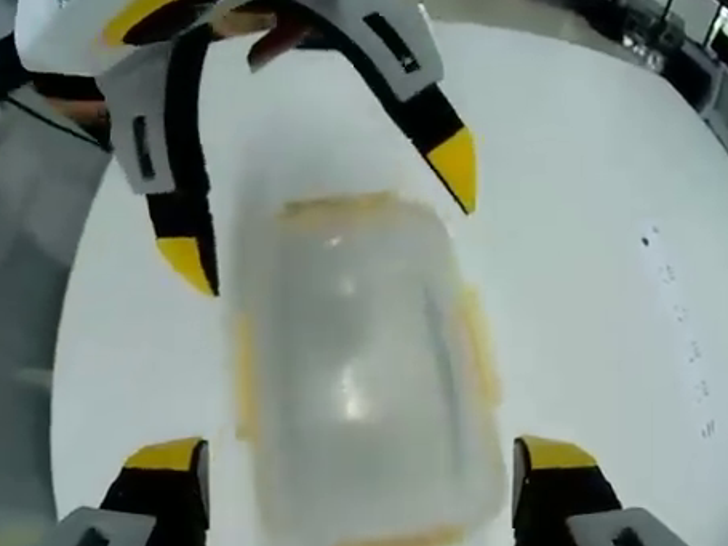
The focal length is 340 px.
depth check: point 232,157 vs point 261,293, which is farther Point 232,157
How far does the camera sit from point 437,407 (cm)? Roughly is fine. About 20 cm
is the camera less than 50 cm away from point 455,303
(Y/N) Y
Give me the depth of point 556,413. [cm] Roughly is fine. About 19 cm
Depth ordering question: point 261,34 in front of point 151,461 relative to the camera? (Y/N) N
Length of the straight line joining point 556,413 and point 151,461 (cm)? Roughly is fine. About 24 cm
